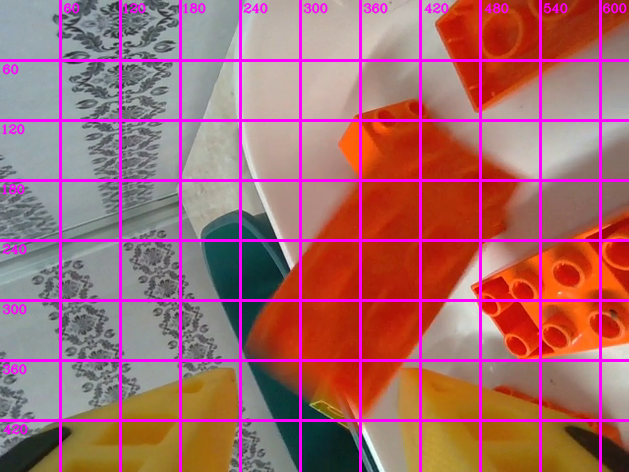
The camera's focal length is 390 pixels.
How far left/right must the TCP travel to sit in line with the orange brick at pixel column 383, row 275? 2.1 centimeters to the right or so.
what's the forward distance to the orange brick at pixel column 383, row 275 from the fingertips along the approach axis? Around 3.4 centimeters forward.
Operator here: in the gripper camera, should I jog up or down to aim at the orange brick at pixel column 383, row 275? Needs to go up.
